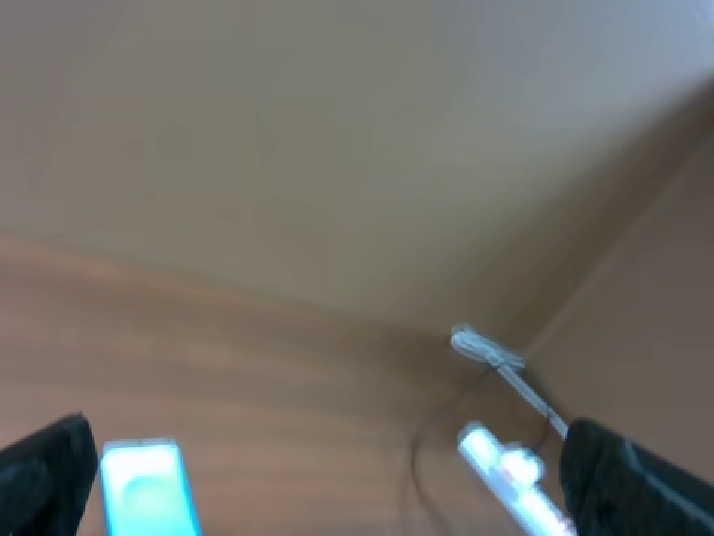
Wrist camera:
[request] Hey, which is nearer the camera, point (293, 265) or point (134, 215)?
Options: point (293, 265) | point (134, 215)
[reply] point (134, 215)
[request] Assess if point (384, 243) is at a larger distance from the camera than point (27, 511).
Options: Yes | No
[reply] Yes
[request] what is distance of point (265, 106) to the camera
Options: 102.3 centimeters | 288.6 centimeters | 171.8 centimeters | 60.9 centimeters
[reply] 60.9 centimeters
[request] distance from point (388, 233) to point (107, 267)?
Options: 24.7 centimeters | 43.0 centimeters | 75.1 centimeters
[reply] 43.0 centimeters
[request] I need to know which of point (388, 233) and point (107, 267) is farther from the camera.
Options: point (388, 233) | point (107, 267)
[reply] point (388, 233)
